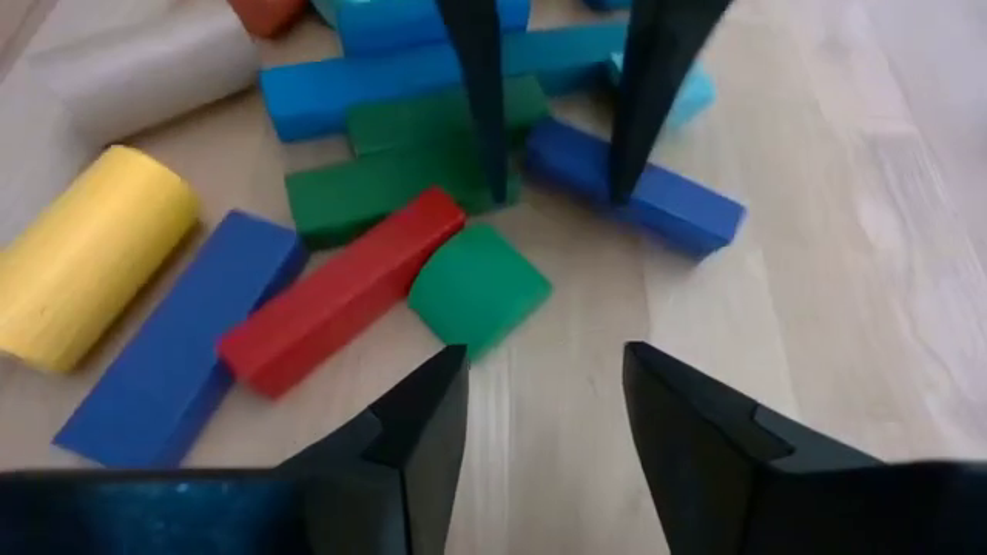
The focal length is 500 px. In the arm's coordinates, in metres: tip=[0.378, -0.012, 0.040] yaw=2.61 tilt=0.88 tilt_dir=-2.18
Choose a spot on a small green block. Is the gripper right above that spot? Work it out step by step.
Small green block: at (344, 195)
Where the gripper would land: (519, 419)
Error right in the picture ≈ -0.058 m
Error up in the picture ≈ 0.066 m
Picture right, in the arm's axes = (cos(yaw), sin(yaw)) = (cos(2.61), sin(2.61)) = (-0.862, 0.507)
Picture up, in the arm's axes = (-sin(yaw), cos(yaw)) = (-0.507, -0.862)
Move = error right × picture right + error up × picture up = -0.058 × (-0.862, 0.507) + 0.066 × (-0.507, -0.862) = (0.017, -0.086) m
Target = tip + move = (0.378, -0.012) + (0.017, -0.086) = (0.395, -0.098) m
Length of the move = √(0.017² + (-0.086)²) = 0.088 m
Lined up (within 0.02 m)? 0.088 ≥ 0.02, so no
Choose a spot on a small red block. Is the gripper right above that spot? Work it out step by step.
Small red block: at (310, 321)
Where the gripper would land: (519, 419)
Error right in the picture ≈ -0.058 m
Error up in the picture ≈ 0.018 m
Picture right, in the arm's axes = (cos(yaw), sin(yaw)) = (cos(2.61), sin(2.61)) = (-0.862, 0.507)
Picture up, in the arm's axes = (-sin(yaw), cos(yaw)) = (-0.507, -0.862)
Move = error right × picture right + error up × picture up = -0.058 × (-0.862, 0.507) + 0.018 × (-0.507, -0.862) = (0.041, -0.045) m
Target = tip + move = (0.378, -0.012) + (0.041, -0.045) = (0.419, -0.057) m
Length of the move = √(0.041² + (-0.045)²) = 0.061 m
Lined up (within 0.02 m)? 0.061 ≥ 0.02, so no
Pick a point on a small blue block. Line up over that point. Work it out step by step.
Small blue block: at (134, 424)
Where the gripper would land: (519, 419)
Error right in the picture ≈ -0.098 m
Error up in the picture ≈ -0.009 m
Picture right, in the arm's axes = (cos(yaw), sin(yaw)) = (cos(2.61), sin(2.61)) = (-0.862, 0.507)
Picture up, in the arm's axes = (-sin(yaw), cos(yaw)) = (-0.507, -0.862)
Move = error right × picture right + error up × picture up = -0.098 × (-0.862, 0.507) + (-0.009) × (-0.507, -0.862) = (0.089, -0.042) m
Target = tip + move = (0.378, -0.012) + (0.089, -0.042) = (0.467, -0.054) m
Length of the move = √(0.089² + (-0.042)²) = 0.098 m
Lined up to begin with (within 0.02 m)? 0.098 ≥ 0.02, so no
